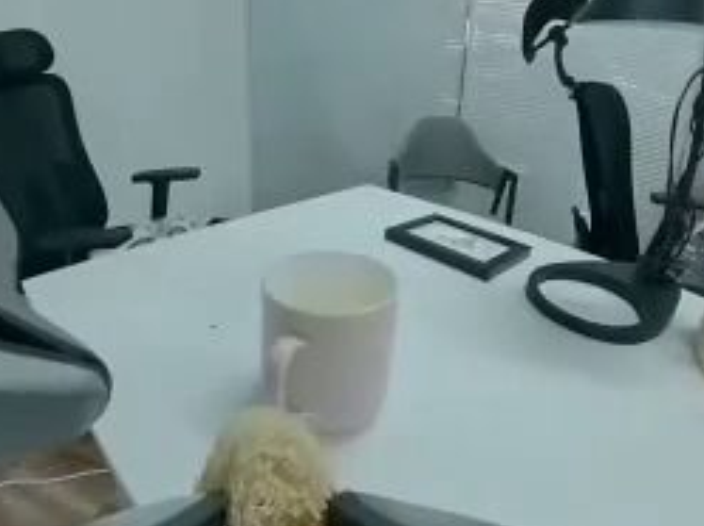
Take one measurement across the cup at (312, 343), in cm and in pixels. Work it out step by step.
True span ≈ 7.5 cm
Endpoints: (264, 343), (394, 343)
Apparent span = 394 − 264 = 130 px
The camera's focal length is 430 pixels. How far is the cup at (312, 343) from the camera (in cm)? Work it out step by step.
Depth = focal length × true span / apparent span = 430 × 7.5 / 130 = 24.8 cm
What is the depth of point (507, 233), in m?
0.56
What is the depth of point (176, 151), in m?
1.91
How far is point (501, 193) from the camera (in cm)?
165.6
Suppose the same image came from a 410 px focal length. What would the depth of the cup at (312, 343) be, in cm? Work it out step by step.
Depth = focal length × true span / apparent span = 410 × 7.5 / 130 = 23.7 cm
